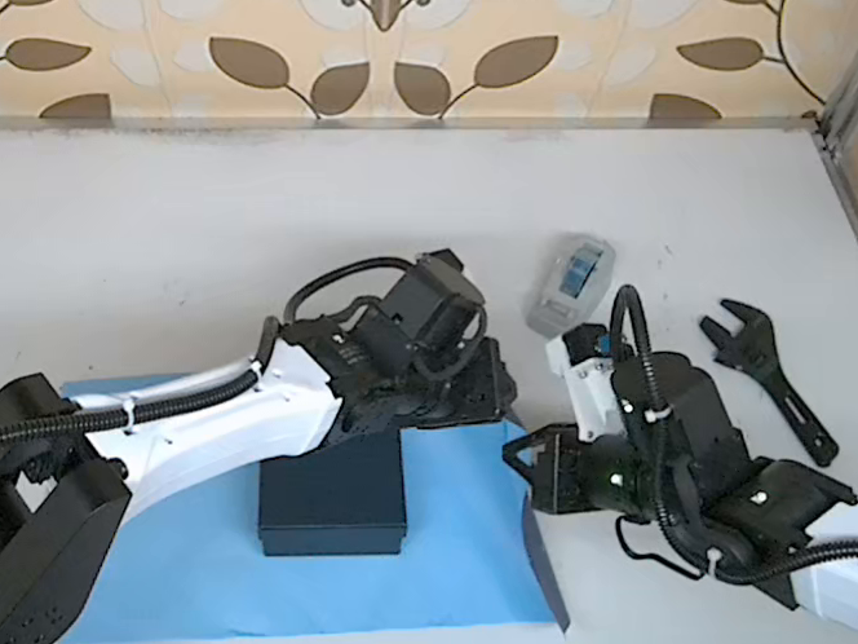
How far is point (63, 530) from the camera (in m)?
0.46
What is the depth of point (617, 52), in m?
1.17
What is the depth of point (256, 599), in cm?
86.6
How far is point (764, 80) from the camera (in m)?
1.21
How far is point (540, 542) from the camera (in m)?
0.86
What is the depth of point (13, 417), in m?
0.49
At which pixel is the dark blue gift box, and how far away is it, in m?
(352, 501), 0.842 m
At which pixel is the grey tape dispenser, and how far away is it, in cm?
(574, 270), 102.0 cm
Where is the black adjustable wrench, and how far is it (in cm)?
(752, 347), 100.4 cm
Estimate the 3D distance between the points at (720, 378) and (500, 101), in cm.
43.8
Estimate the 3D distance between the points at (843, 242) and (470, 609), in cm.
63.7
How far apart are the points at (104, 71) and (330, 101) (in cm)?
29.0
